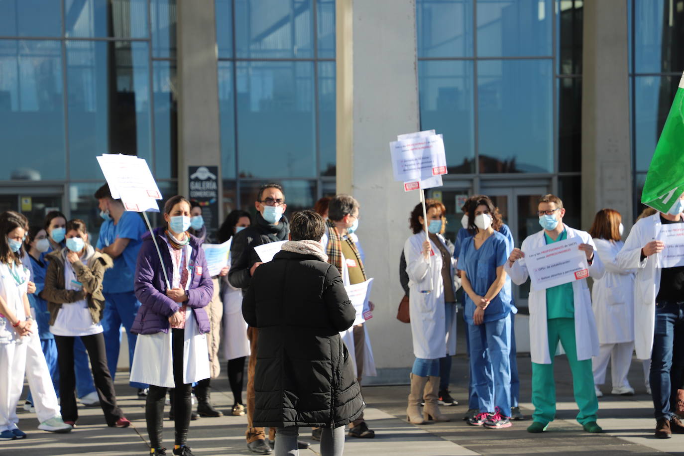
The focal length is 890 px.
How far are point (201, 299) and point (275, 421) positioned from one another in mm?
1826

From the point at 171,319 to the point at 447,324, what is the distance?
292 centimetres

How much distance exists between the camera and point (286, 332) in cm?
515

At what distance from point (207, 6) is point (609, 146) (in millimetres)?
8515

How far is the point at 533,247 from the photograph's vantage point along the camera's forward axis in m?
7.62

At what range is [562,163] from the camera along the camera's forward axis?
18828mm

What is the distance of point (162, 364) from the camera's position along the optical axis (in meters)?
6.51

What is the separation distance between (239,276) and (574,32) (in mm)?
14001

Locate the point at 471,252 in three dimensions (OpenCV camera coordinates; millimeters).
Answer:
(1159, 220, 7969)

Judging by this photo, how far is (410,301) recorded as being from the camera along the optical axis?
8.27m

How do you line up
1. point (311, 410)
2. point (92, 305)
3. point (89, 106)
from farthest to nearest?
point (89, 106)
point (92, 305)
point (311, 410)

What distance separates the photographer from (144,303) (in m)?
6.54

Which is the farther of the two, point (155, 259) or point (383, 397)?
point (383, 397)

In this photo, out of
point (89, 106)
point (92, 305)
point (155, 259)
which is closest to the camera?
point (155, 259)

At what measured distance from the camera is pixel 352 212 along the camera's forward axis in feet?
24.3

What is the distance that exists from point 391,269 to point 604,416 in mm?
3057

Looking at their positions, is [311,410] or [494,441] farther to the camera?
[494,441]

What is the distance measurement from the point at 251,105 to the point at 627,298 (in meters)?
10.2

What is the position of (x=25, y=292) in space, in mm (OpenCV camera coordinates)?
(-2790, 569, 7867)

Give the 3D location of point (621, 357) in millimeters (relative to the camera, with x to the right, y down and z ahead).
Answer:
(3021, 1402, 9641)

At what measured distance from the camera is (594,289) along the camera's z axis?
9922 millimetres

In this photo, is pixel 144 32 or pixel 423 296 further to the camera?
pixel 144 32

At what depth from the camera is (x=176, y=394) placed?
6.55 metres
